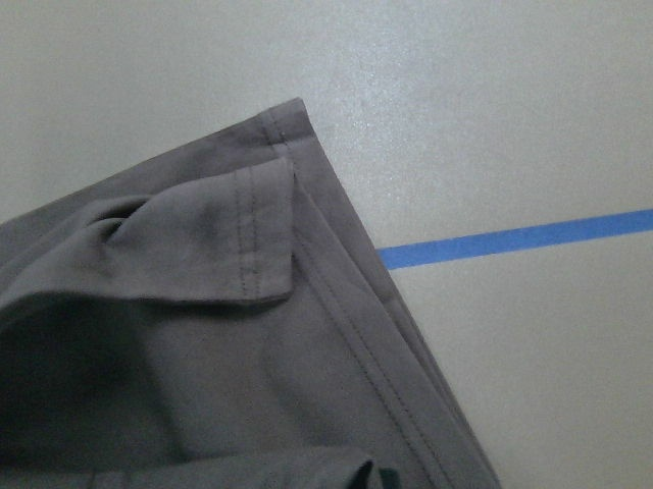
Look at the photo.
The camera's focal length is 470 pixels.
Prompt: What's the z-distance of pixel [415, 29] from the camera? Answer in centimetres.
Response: 25 centimetres

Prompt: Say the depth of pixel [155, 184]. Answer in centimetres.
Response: 22 centimetres

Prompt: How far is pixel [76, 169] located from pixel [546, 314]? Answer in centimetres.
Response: 22 centimetres

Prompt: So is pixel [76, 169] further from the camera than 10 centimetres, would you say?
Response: yes

